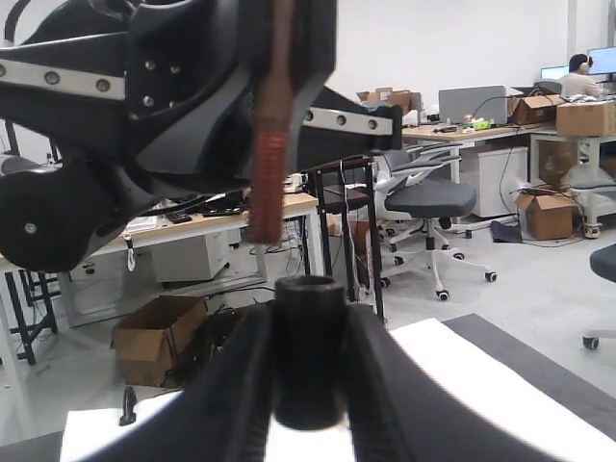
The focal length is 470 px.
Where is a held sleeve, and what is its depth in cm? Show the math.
Position in the image: (310, 351)
Opposite edges: (309, 275), (309, 429)
Apparent span = 429 − 275 = 154 px
Actual span ≈ 3.4 cm
Depth = focal length × actual span ÷ apparent span = 470 × 3.4 ÷ 154 = 10.4 cm
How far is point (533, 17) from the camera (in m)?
4.77
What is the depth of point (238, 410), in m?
0.07
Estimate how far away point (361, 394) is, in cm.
9.4
